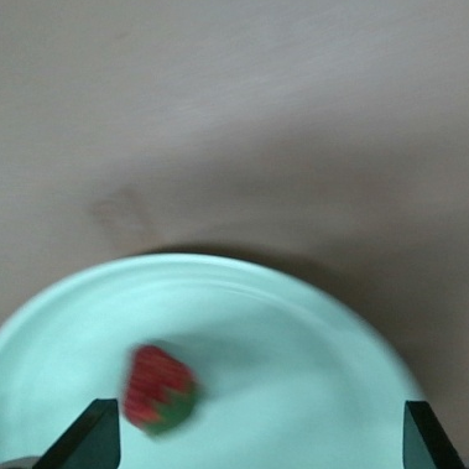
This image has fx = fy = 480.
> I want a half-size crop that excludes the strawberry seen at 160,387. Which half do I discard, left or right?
left
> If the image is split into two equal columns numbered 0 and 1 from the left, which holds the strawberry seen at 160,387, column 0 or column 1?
column 0
